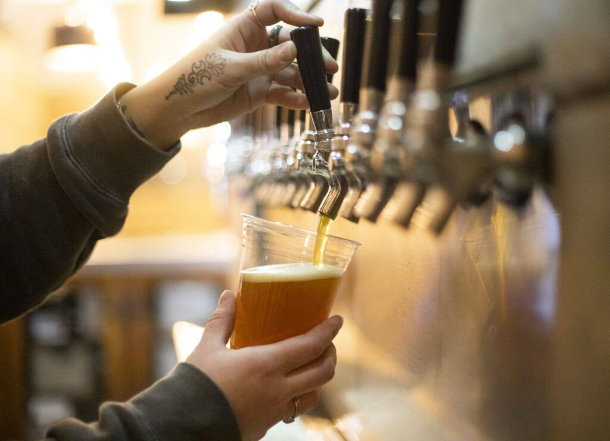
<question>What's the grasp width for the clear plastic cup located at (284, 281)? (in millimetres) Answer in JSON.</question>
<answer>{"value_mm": 110}</answer>
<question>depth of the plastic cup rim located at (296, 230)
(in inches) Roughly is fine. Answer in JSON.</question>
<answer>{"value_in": 27}</answer>
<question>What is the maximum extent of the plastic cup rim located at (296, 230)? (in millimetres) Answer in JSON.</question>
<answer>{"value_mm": 98}</answer>
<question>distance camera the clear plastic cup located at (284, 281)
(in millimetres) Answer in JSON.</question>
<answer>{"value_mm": 667}</answer>
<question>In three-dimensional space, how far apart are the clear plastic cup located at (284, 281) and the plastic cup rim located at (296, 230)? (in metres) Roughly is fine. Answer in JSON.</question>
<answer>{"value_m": 0.05}</answer>
